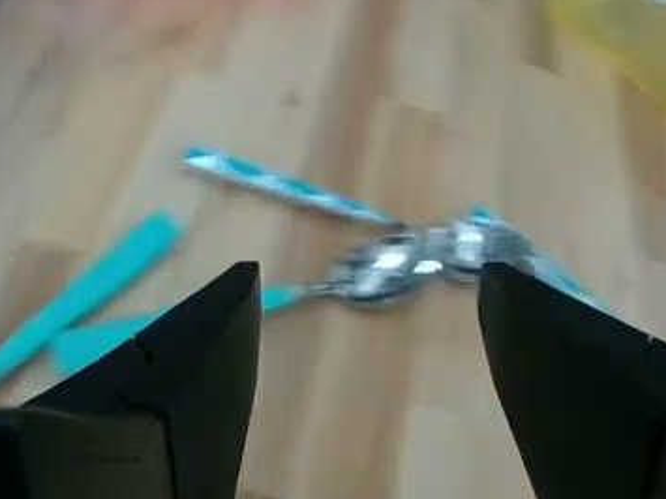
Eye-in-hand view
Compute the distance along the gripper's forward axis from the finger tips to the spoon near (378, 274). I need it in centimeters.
18.6 cm
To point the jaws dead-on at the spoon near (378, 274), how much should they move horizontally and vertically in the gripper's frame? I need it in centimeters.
2.2 cm to the right, then 9.7 cm down
